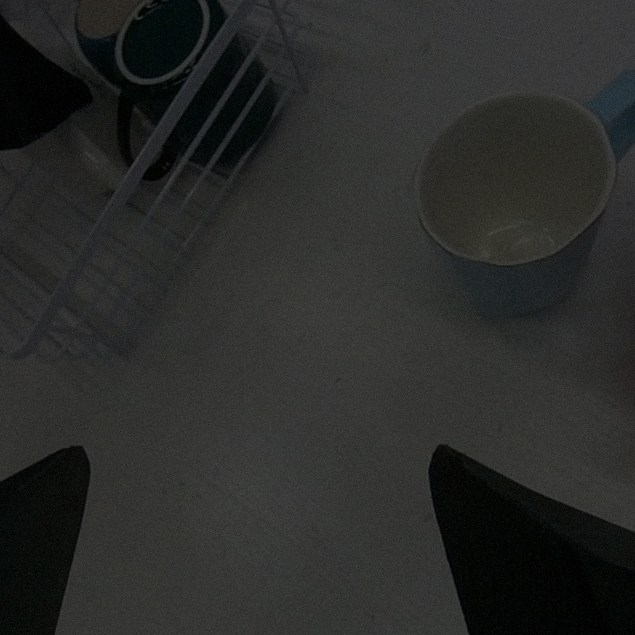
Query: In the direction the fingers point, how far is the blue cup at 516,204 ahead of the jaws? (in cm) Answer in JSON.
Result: {"estimate_cm": 18.8}
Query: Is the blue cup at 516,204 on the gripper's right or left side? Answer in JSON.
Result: {"estimate": "right"}
